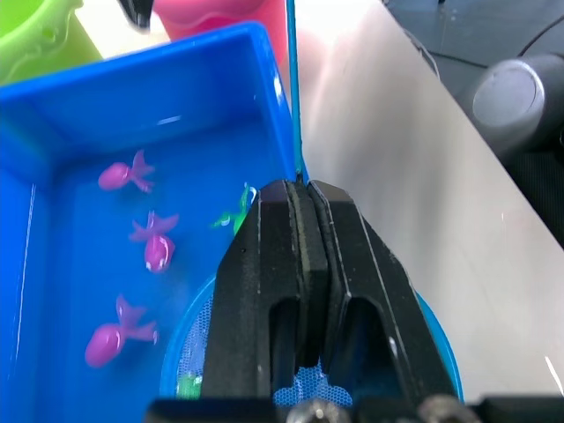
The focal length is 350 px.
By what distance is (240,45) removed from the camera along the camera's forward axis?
225mm

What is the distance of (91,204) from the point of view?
26.3 cm

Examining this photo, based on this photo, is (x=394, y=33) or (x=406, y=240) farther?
(x=394, y=33)

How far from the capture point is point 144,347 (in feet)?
0.678

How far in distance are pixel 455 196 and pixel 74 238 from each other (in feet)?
0.939

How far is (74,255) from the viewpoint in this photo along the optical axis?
0.811 ft

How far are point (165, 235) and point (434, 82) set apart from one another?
26.6 cm

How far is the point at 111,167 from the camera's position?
0.879ft

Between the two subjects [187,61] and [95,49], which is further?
[95,49]

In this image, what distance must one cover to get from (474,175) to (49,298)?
323 millimetres

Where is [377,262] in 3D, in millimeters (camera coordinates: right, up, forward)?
(18, -9, 61)

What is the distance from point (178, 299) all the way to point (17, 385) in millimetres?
106

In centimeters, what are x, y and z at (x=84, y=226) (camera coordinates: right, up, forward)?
(-14.4, -1.3, 25.6)

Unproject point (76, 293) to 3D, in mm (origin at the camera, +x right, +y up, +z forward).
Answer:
(-137, -57, 233)

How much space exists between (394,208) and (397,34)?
194 mm

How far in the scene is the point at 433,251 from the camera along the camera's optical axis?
24.2 cm

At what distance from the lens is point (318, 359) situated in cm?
6.8

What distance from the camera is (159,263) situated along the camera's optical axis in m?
0.227

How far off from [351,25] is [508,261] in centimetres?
27.0

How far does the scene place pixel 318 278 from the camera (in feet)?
0.198
